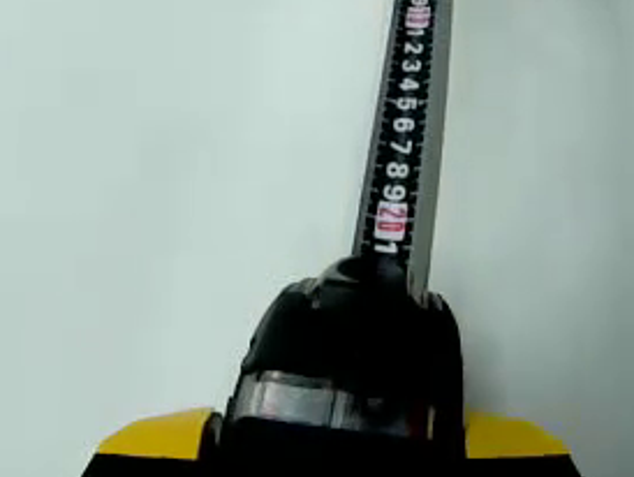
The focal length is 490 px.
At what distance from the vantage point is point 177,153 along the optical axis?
0.214 metres

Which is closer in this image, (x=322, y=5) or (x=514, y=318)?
(x=514, y=318)

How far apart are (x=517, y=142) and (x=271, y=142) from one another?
10.6 centimetres

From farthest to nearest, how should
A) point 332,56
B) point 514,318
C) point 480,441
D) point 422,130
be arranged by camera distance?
point 332,56, point 422,130, point 514,318, point 480,441

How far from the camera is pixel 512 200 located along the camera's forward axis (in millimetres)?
186

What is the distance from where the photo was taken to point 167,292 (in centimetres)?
19.1

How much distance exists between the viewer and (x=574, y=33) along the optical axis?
0.695 feet

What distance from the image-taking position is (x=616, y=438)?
0.148 meters

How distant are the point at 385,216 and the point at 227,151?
0.076 m

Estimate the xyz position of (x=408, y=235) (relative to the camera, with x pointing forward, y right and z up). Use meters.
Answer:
(0.181, 0.034, 0.001)

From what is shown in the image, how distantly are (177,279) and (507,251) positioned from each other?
131mm

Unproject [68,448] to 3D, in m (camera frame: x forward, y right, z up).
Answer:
(0.171, -0.103, -0.088)

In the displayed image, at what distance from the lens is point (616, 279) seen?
16.9 centimetres

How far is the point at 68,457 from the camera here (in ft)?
0.555

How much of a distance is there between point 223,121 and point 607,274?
0.179 m

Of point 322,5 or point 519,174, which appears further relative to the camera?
point 322,5

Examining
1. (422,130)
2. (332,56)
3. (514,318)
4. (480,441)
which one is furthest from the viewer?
(332,56)

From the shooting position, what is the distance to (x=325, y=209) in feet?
0.642

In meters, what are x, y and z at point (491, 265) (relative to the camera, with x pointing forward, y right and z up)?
(0.179, 0.066, -0.011)

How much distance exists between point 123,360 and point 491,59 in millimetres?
211

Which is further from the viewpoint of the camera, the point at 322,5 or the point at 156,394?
the point at 322,5

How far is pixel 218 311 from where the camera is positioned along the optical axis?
0.186 metres

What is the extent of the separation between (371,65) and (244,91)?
2.41 inches
